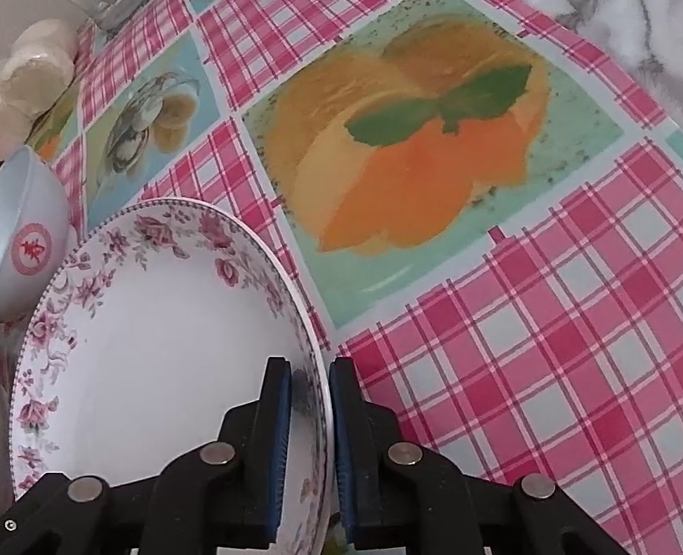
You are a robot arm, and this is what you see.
Q1. Okay, how far behind the spot at pixel <329, 475> does the spot at pixel <279, 52> sit?
A1. The spot at pixel <279, 52> is farther by 10 cm.

Q2. Okay, how far behind the spot at pixel <153, 285> does the spot at pixel <146, 82> sit?
A2. The spot at pixel <146, 82> is farther by 8 cm.

Q3. Okay, how far behind the spot at pixel <41, 281> does the spot at pixel <104, 78> sit?
A3. The spot at pixel <104, 78> is farther by 10 cm.

